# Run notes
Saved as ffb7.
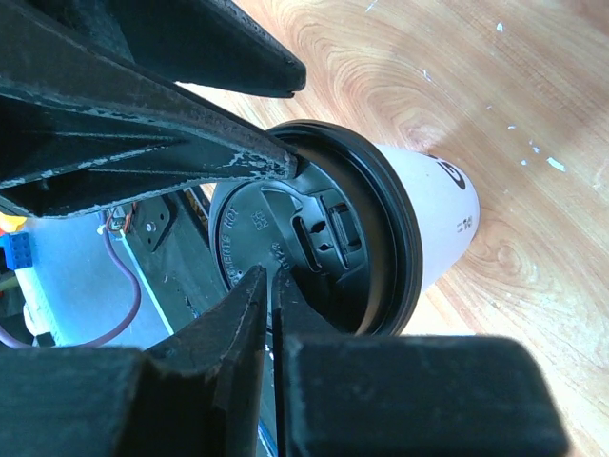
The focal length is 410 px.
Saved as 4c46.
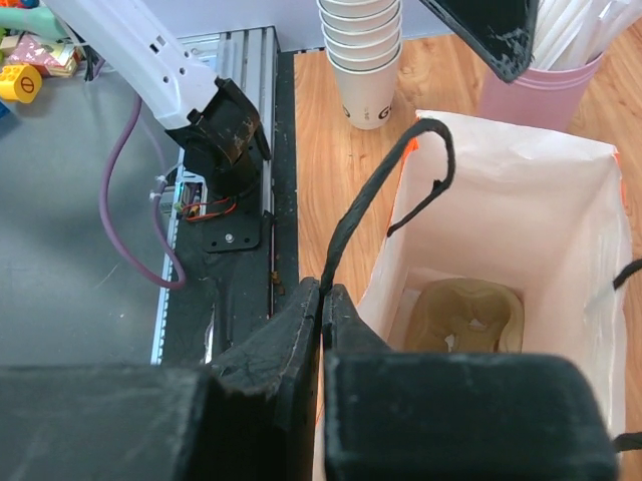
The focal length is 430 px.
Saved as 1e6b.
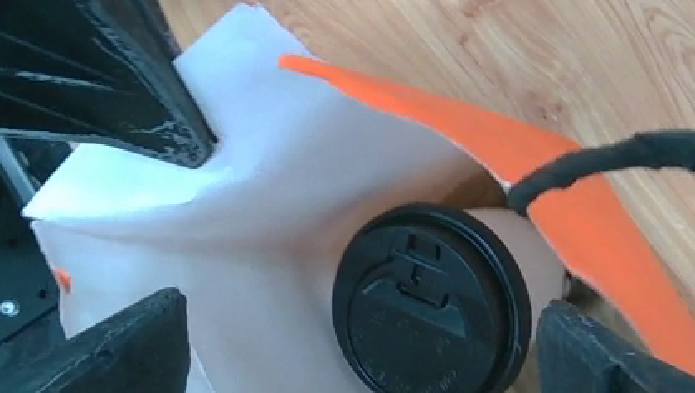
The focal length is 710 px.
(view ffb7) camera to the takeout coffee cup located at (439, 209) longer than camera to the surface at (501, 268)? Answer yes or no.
No
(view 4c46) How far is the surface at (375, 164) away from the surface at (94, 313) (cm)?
~38.1 cm
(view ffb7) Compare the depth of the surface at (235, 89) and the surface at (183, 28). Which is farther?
The surface at (235, 89), I'd say.
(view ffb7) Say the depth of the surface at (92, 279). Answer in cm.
It's roughly 55.6 cm from the lens.
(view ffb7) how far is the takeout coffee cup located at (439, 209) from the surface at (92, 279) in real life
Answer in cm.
That's roughly 53.3 cm.
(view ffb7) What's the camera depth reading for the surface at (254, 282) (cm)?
12.4 cm, roughly.
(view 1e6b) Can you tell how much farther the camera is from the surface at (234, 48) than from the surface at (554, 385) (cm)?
6.5 cm, approximately.
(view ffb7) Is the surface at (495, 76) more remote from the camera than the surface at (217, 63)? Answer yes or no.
Yes
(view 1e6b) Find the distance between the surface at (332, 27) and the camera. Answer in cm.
Roughly 49.1 cm from the viewpoint.
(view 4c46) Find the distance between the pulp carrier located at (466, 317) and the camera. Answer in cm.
It's 40.4 cm away.
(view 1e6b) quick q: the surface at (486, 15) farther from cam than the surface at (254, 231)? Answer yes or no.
Yes
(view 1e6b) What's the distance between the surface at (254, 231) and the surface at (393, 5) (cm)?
Estimated: 28.9 cm.
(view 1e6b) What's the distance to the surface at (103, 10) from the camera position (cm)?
That's 16.2 cm.
